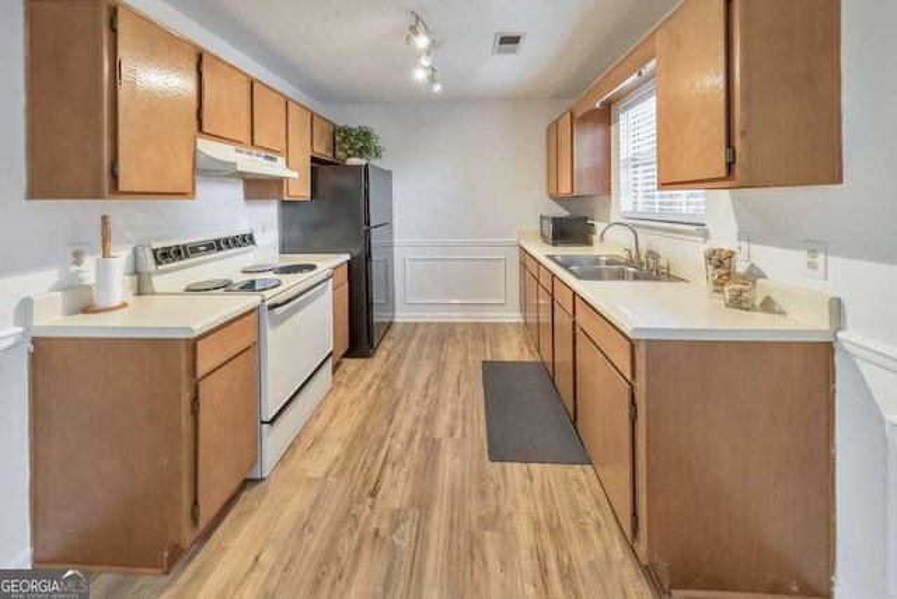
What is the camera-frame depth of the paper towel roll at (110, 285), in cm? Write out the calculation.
Opposite edges: (109, 257), (108, 308)
Actual span across the view ≈ 20.0 cm
Span in the image = √((109 - 108)² + (308 - 257)²) = 51 px
Focal length ≈ 540 px
Distance = focal length × actual span / span in the image = 540 × 20.0 / 51 = 211.8 cm
